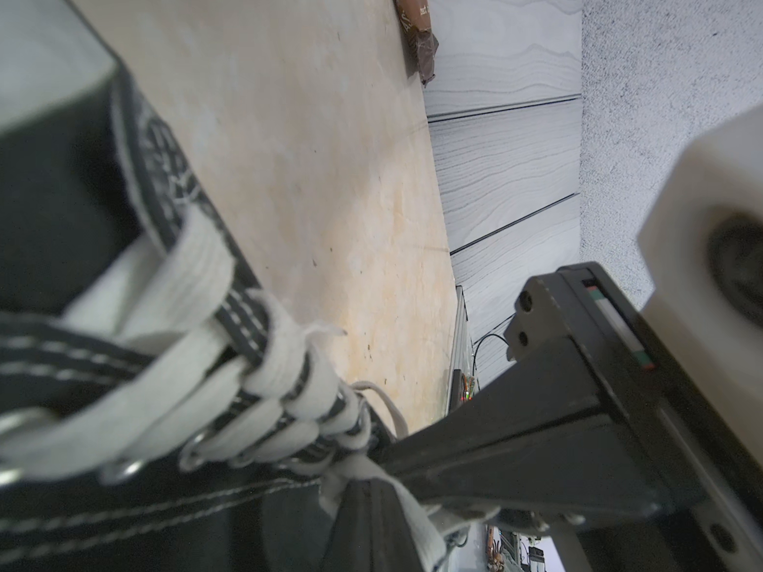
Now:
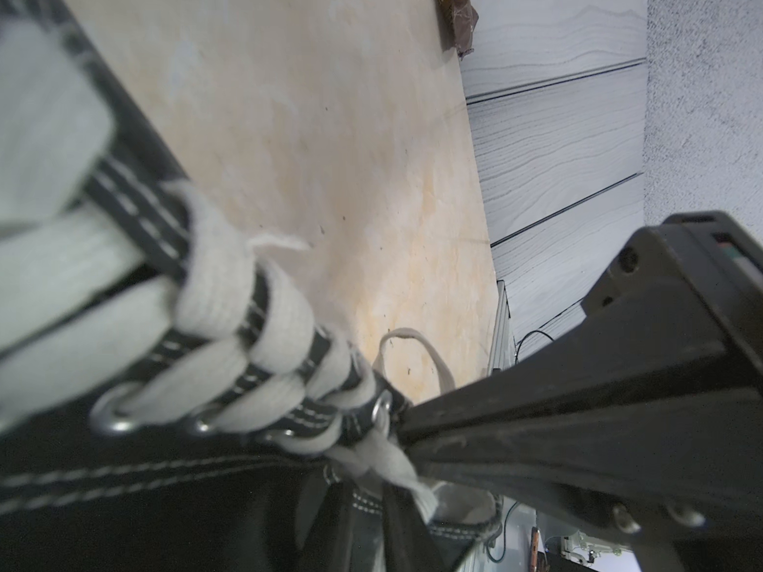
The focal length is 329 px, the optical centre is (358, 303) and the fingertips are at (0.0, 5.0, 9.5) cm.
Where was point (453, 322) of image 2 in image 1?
[420, 330]
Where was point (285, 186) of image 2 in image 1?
[284, 229]
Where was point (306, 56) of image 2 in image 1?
[297, 106]
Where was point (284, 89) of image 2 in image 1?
[282, 140]
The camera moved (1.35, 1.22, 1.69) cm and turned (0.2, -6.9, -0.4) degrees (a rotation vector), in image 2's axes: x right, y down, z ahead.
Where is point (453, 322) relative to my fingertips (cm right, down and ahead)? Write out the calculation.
In image 1: (420, 330)
Lens distortion: small
With the camera's turn undone = (420, 330) rotated by (-0.2, 6.9, 0.4) degrees = (462, 333)
Disparity in y = 333 − 322 = 11 px
Pixels from centre = 333 − 303 = 30 px
Depth = (focal length × move down − pixels from centre × move ahead) / disparity = (329 × 1.22 − 30 × 1.69) / 11 = (401.38 − 50.7) / 11 = 350.68 / 11 = 31.9 cm
Right of the camera ≈ 9.1 cm
Down from the camera ≈ 1.6 cm
Offset = (right, down, depth) − fingertips = (9.1, 1.6, 31.9) − (0.0, 5.0, 9.5) = (9.1, -3.4, 22.4) cm
If I closed now, would that point be between the fingertips? no
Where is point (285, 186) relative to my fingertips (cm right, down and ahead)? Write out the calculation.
In image 1: (284, 229)
Lens distortion: small
With the camera's turn undone = (284, 229) rotated by (-0.2, 6.9, 0.4) degrees = (325, 231)
Disparity in y = 231 − 186 = 45 px
Pixels from centre = 231 − 303 = -72 px
Depth = (focal length × move down − pixels from centre × move ahead) / disparity = (329 × 1.22 − (-72) × 1.69) / 45 = (401.38 − (-121.68)) / 45 = 523.06 / 45 = 11.6 cm
Right of the camera ≈ -2.6 cm
Down from the camera ≈ -3.9 cm
Offset = (right, down, depth) − fingertips = (-2.6, -3.9, 11.6) − (0.0, 5.0, 9.5) = (-2.6, -8.9, 2.1) cm
If I closed now, would that point be between the fingertips? no
